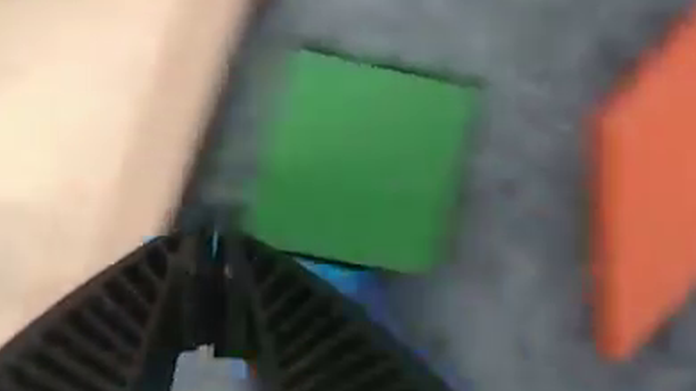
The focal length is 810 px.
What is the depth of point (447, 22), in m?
0.15
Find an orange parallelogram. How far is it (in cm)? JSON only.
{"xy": [668, 177], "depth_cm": 15.0}
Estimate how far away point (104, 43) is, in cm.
14.0
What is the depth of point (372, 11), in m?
0.15
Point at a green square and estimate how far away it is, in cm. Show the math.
Location: (364, 161)
Endpoints: (336, 262), (378, 63)
Span in the image = √((378 − 336)² + (262 − 63)²) = 203 px
Physical span ≈ 3.6 cm
Depth = focal length × physical span / span in the image = 810 × 3.6 / 203 = 14.4 cm
